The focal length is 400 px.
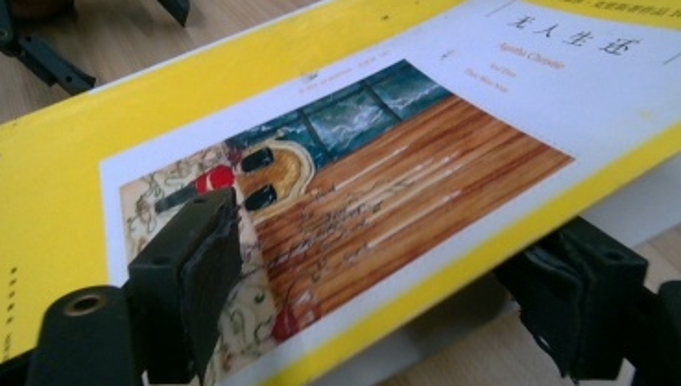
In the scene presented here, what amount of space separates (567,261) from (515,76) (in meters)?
0.074

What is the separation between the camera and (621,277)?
6.7cm

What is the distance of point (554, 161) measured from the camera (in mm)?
93

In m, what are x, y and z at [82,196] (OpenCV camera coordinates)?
(-0.080, 0.001, 0.121)

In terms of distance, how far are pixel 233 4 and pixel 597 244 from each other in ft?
0.896

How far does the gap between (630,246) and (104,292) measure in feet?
0.591

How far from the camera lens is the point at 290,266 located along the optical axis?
111 millimetres

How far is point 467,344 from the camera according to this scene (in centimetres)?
14.8

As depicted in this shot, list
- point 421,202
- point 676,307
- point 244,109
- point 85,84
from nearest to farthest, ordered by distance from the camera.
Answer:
point 676,307, point 421,202, point 244,109, point 85,84

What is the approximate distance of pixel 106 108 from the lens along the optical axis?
161 millimetres

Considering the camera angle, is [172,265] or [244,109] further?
[244,109]

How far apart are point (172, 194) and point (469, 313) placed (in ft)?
0.373

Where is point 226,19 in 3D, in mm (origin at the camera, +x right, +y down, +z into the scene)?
(-77, -117, 265)

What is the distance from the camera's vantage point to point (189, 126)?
0.147m

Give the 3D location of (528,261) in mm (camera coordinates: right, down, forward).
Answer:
(38, 14, 82)

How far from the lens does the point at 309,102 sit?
152mm

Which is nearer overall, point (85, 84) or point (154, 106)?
point (154, 106)

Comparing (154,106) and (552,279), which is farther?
(154,106)

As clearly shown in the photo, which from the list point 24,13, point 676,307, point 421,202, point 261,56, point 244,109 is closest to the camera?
point 676,307

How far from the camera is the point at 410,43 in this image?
16.7cm

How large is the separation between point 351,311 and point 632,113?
0.099 m

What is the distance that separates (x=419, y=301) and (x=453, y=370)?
0.073 meters

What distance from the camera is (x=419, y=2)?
18.7cm
